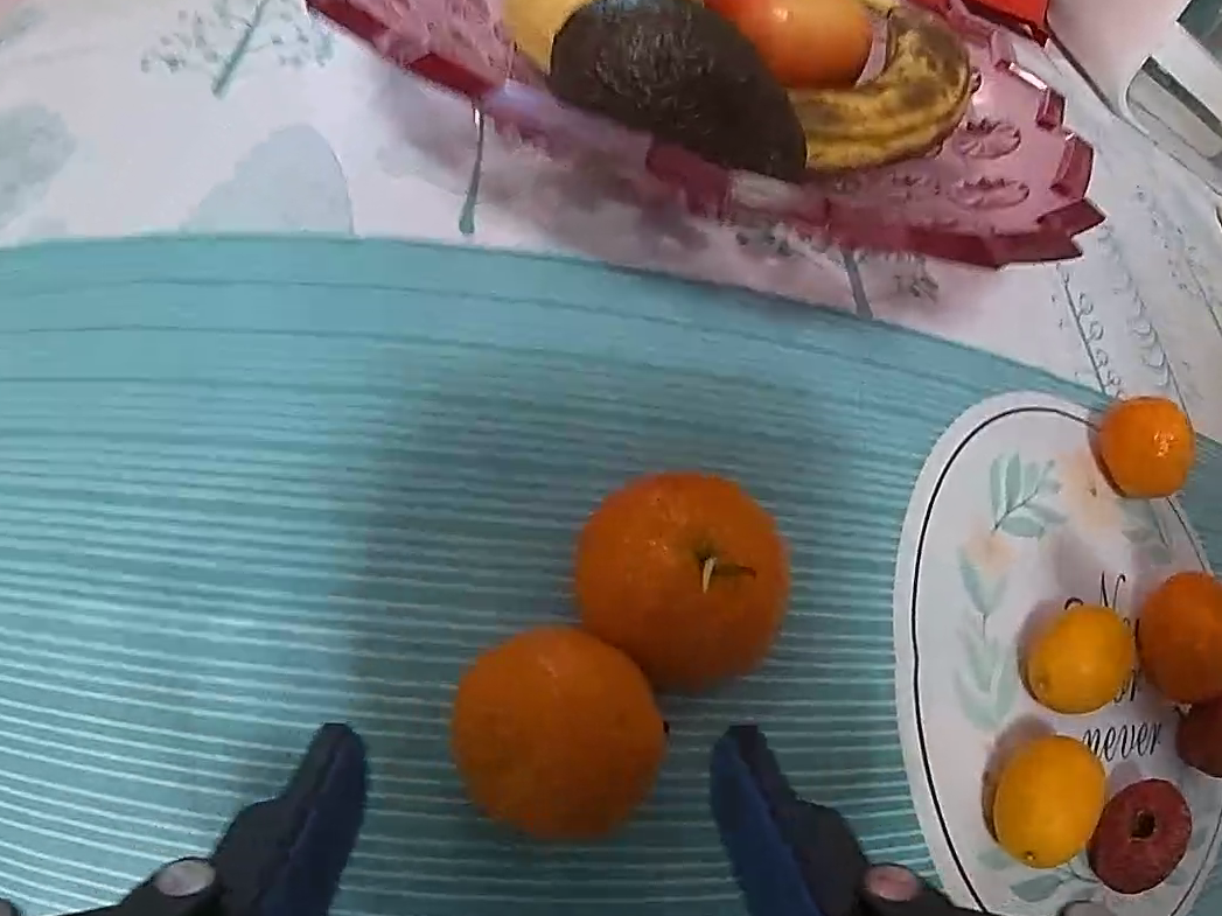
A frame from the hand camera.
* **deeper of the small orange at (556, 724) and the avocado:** avocado
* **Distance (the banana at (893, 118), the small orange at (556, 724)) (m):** 0.219
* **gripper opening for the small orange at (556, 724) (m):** 0.038
